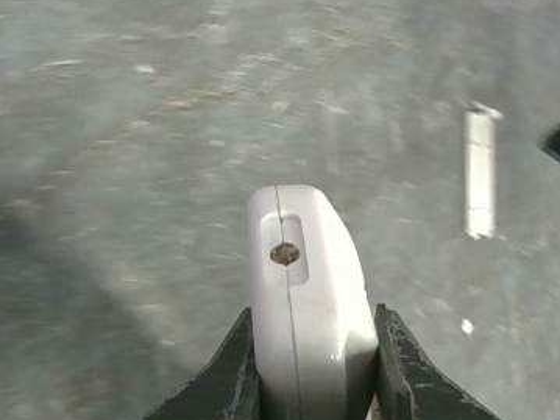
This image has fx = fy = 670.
In the depth comparison of the point at 70,156 and the point at 340,275, the closer one is the point at 340,275.
The point at 304,317 has a depth from the camera of 0.106 meters.
Between the point at 284,231 and the point at 214,230, the one that comes first in depth is the point at 284,231.
Seen from the camera, the point at 431,239 lies at a depth of 0.280 meters.
The real-world distance between the point at 340,275 and the point at 284,231 is approximately 0.013 meters.
The z-distance from the camera to the point at 159,261 is 0.176 meters.
The Euclidean distance from the point at 214,230 to the point at 159,261 measures 0.021 meters.
